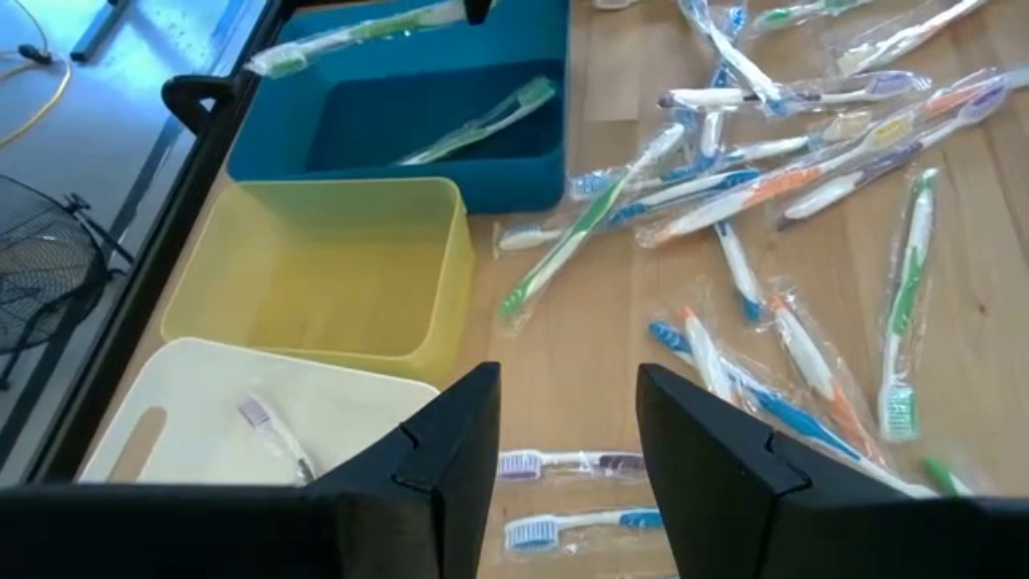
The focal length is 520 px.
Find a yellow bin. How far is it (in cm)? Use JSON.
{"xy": [327, 280], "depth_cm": 40.1}
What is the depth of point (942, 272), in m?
0.319
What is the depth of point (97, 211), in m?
1.781
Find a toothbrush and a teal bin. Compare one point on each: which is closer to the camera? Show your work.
Toothbrush: pixel (897, 410), depth ≈ 28.1 cm
Teal bin: pixel (341, 118), depth ≈ 48.4 cm
Comparison: 28.1 < 48.4
Closer to the camera: toothbrush
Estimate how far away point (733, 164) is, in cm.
36.9
